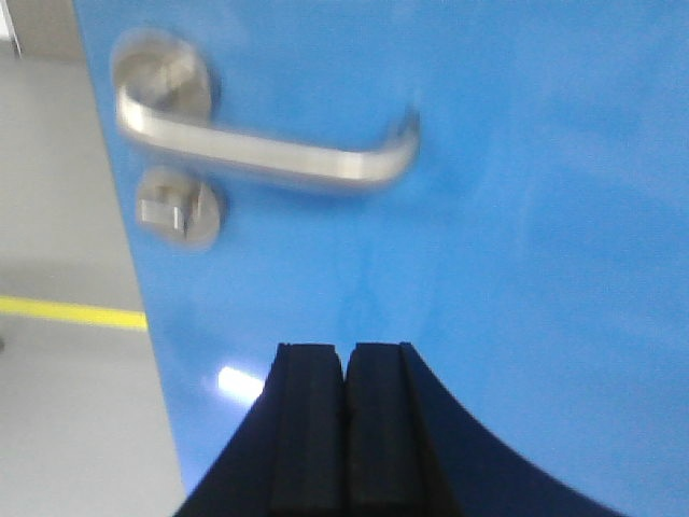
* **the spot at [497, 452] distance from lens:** 8.0 cm.
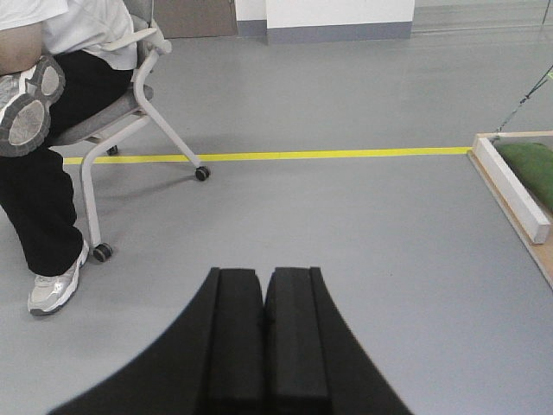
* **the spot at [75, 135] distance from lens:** 117.7 cm.
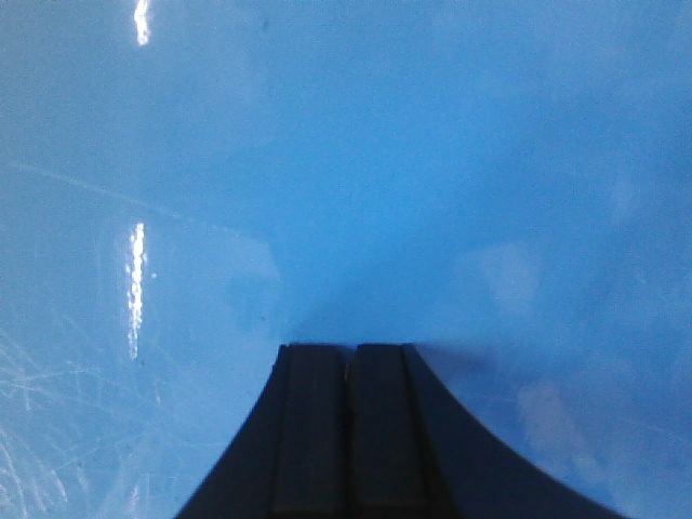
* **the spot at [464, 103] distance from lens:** 10.5 cm.
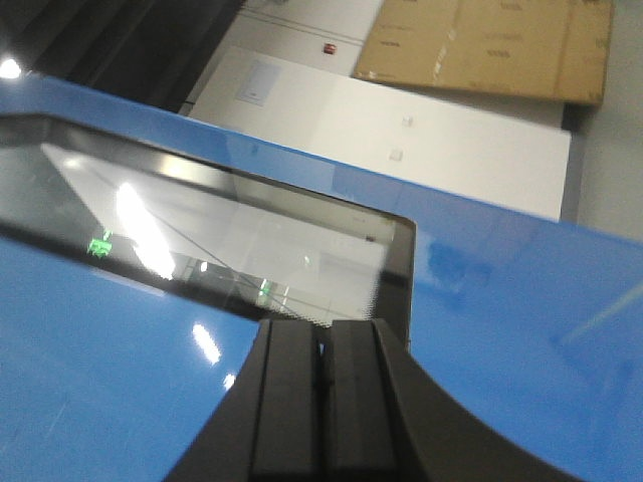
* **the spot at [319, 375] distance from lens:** 9.7 cm.
